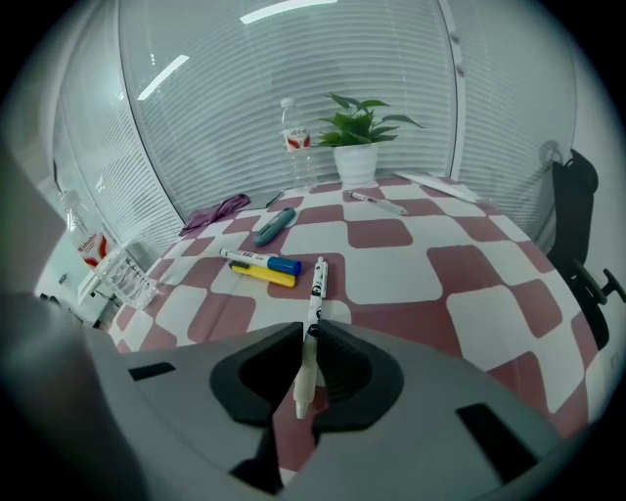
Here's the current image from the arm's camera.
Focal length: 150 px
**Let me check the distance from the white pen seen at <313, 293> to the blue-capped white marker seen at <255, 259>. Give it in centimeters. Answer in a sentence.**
The white pen seen at <313, 293> and the blue-capped white marker seen at <255, 259> are 8.9 centimeters apart.

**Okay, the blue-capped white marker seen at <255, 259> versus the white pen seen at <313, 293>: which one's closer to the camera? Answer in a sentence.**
The nearer to the camera, of the blue-capped white marker seen at <255, 259> and the white pen seen at <313, 293>, is the white pen.

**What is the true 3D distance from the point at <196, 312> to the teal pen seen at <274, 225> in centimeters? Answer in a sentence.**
The vector from the point at <196, 312> to the teal pen seen at <274, 225> has a length of 17.2 centimeters.

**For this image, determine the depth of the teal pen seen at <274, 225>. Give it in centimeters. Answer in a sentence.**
The teal pen seen at <274, 225> lies at roughly 24.1 centimeters from the camera.

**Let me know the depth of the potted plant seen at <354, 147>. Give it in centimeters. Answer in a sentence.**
Seen from the camera, the potted plant seen at <354, 147> lies at a depth of 25.5 centimeters.

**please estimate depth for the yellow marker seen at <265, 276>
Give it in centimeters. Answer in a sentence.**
The yellow marker seen at <265, 276> appears at a camera distance of 16.5 centimeters.

